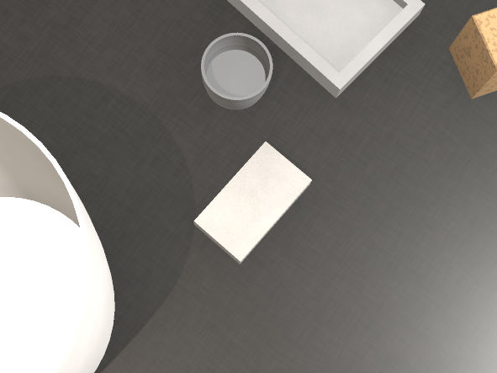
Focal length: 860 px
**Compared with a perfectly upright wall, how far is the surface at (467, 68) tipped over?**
0 degrees

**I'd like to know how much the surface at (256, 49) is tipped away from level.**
86 degrees

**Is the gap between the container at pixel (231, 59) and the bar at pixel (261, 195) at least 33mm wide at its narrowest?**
no

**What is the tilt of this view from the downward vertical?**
13 degrees

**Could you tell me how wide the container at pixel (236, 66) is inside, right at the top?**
36mm

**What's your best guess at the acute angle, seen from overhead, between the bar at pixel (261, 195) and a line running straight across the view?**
49 degrees

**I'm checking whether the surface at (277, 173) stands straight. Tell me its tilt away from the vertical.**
90 degrees

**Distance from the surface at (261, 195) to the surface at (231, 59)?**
83mm

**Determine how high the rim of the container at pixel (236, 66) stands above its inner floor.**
18mm

